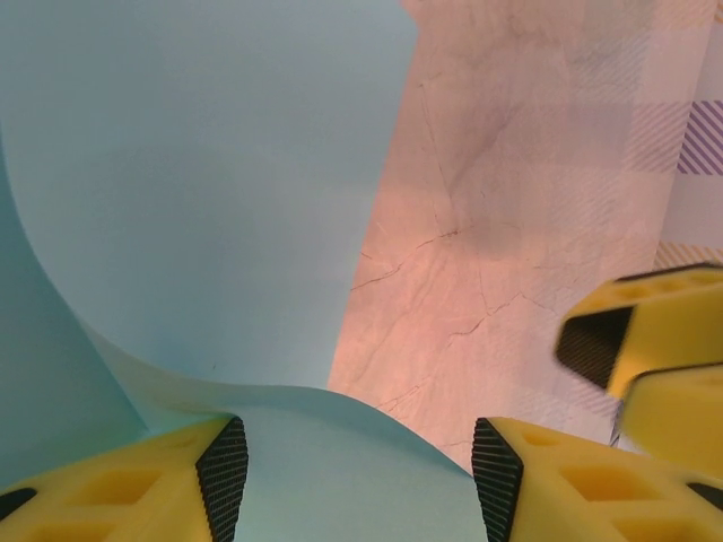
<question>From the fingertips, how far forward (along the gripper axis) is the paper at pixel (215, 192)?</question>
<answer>Something like 1.0 in.</answer>
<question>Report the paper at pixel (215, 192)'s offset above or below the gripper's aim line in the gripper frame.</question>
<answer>Move the gripper 1.8 in up.</answer>
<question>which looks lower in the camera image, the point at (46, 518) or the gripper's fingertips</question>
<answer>The point at (46, 518) is lower in the camera image.</answer>
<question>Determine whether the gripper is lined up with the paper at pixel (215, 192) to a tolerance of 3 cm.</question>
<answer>no</answer>
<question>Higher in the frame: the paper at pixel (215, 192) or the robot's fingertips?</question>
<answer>The paper at pixel (215, 192) is higher in the frame.</answer>
